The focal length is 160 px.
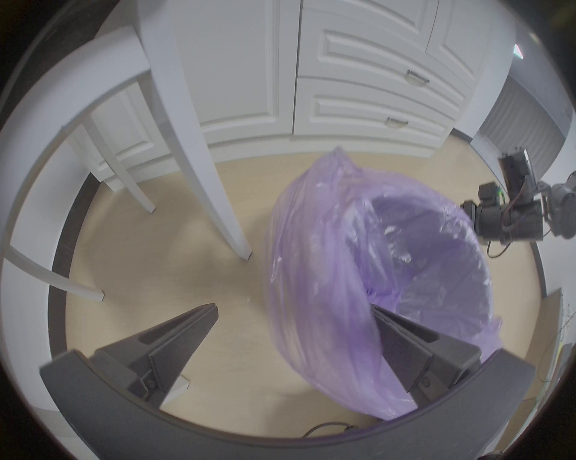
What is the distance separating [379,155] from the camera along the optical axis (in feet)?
1.890

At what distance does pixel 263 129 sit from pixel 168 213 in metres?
0.394

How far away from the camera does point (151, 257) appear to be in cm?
33.8

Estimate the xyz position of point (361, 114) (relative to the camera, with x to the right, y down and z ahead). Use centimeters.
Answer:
(24.4, -38.9, 41.4)

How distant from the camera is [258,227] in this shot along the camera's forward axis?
15.52 inches

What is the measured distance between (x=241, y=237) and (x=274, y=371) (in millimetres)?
276

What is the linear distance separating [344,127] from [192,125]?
1.736 ft

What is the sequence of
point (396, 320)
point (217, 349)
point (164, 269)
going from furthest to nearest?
point (164, 269)
point (217, 349)
point (396, 320)

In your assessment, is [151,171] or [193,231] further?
[151,171]

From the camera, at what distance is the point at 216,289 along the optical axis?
0.315m

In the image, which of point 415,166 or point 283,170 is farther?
point 415,166

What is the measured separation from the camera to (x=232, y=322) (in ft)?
0.935

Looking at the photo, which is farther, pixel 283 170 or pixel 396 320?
pixel 283 170

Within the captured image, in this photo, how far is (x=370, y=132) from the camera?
18.96 inches

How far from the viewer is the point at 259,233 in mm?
386

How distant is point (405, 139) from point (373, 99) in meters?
0.283

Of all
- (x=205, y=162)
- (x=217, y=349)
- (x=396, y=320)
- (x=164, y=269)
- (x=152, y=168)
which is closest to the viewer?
(x=396, y=320)

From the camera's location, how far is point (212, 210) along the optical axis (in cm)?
17.7

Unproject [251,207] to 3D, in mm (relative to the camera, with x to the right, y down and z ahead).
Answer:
(-102, -65, 423)

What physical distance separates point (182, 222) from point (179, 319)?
421 mm

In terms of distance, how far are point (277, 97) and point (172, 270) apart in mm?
534

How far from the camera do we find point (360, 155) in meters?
0.561

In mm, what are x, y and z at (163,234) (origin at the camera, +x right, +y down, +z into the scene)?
(-355, 9, 373)
